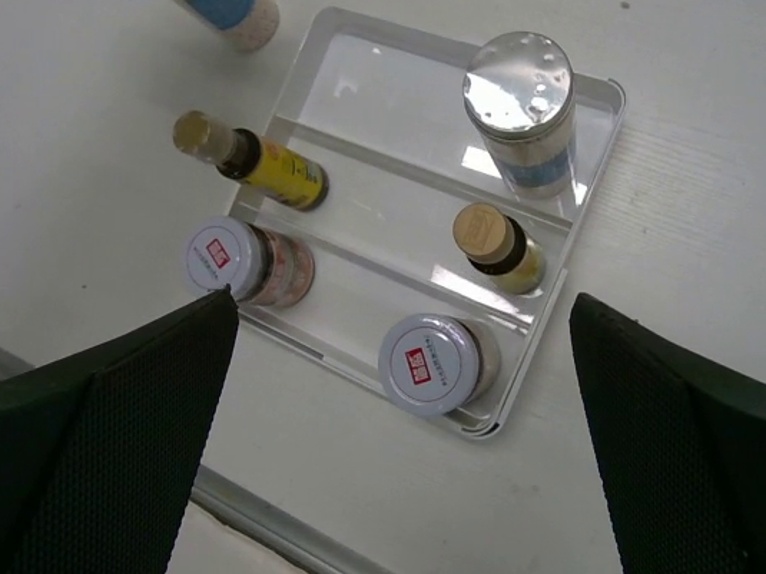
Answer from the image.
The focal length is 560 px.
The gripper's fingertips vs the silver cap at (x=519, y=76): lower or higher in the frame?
In the frame, the gripper's fingertips appear lower than the silver cap at (x=519, y=76).
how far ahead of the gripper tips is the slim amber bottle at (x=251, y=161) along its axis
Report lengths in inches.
Estimated 7.9in.
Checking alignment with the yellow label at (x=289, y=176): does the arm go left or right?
Looks like left.
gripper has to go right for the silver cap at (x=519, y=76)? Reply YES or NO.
YES.
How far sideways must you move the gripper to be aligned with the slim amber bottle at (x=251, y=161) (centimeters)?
Maybe 11.4cm to the left.
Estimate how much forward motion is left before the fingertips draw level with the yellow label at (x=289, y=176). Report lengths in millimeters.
Something like 224mm.
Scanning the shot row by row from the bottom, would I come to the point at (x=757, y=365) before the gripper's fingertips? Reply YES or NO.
YES.
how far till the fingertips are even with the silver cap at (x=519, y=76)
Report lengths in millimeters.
Roughly 170mm ahead of the tips.
